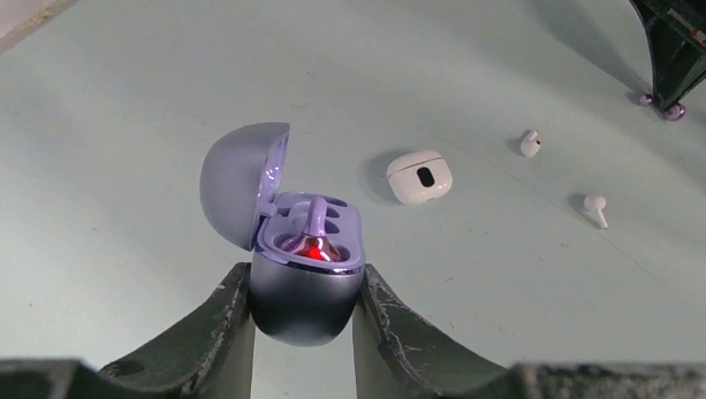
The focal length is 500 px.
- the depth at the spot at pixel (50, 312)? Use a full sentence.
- The spot at pixel (50, 312) has a depth from the camera of 367 millimeters.
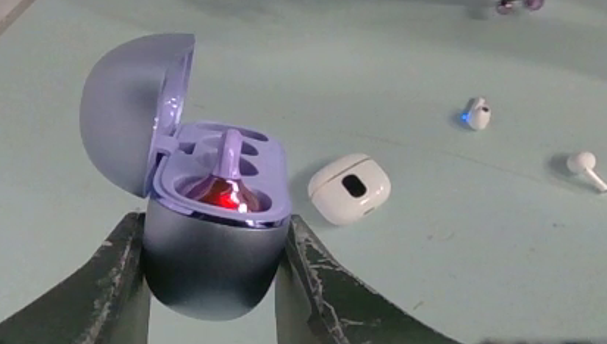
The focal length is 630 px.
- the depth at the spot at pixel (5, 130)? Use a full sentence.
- The spot at pixel (5, 130) has a depth from the camera of 523 millimeters.
